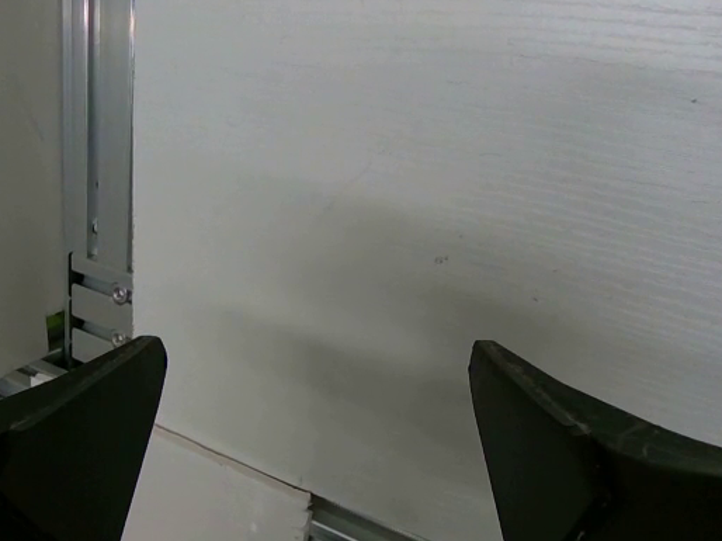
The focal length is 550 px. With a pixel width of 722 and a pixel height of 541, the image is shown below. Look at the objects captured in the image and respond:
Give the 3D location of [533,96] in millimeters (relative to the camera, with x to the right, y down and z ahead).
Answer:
(59, -59, 193)

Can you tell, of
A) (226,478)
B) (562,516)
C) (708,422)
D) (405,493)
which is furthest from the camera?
(226,478)

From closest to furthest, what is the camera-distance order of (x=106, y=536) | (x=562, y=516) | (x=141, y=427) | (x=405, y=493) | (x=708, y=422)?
1. (x=562, y=516)
2. (x=106, y=536)
3. (x=141, y=427)
4. (x=708, y=422)
5. (x=405, y=493)

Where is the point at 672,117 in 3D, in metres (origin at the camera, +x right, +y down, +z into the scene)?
(0.098, -0.048, 0.180)

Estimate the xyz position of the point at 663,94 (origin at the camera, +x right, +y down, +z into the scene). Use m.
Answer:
(0.095, -0.055, 0.179)

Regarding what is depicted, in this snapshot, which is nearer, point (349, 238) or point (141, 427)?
point (141, 427)

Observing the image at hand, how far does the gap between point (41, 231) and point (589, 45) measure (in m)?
0.311

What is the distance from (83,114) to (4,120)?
0.045m

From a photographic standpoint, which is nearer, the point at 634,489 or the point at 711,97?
the point at 634,489

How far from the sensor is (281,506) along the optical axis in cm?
27.5

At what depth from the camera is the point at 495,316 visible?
0.216 meters

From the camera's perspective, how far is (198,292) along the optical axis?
268 millimetres

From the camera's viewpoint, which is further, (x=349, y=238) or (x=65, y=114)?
(x=65, y=114)

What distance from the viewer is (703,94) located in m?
0.176

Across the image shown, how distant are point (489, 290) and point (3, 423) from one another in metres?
0.169

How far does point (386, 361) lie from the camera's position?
0.238 meters

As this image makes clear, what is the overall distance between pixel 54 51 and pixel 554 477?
332 millimetres

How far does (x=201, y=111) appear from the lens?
0.799 feet

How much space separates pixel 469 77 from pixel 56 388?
0.165m

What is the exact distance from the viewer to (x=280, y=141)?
0.762ft

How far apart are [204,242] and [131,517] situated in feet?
0.607

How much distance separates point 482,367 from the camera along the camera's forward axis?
13.9 centimetres

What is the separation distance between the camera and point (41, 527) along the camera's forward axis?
0.283 feet
